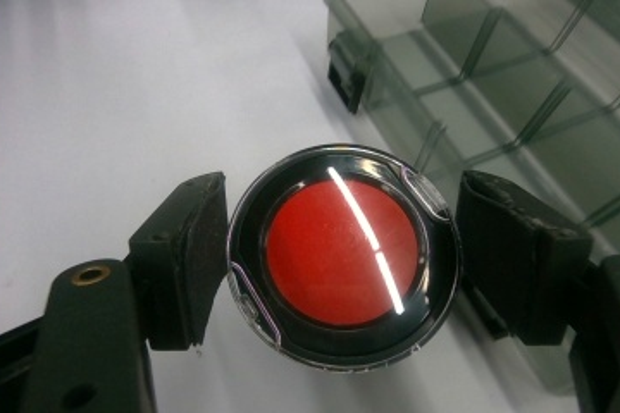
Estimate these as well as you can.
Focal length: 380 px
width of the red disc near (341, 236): 3.5 centimeters.
